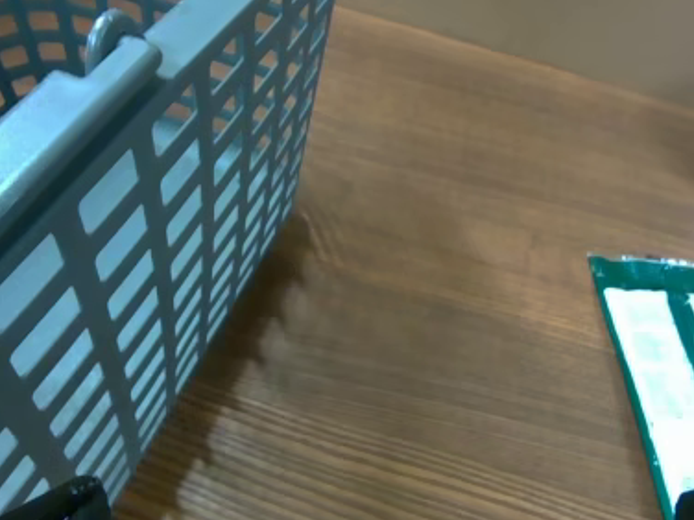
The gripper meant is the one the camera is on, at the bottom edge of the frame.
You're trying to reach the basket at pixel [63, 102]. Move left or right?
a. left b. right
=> a. left
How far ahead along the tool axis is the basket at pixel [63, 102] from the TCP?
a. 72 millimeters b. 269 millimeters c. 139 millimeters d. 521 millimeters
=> a. 72 millimeters
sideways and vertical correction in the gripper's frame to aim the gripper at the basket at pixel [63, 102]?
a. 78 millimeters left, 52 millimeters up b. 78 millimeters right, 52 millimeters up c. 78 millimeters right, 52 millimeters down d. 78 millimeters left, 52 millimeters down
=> a. 78 millimeters left, 52 millimeters up
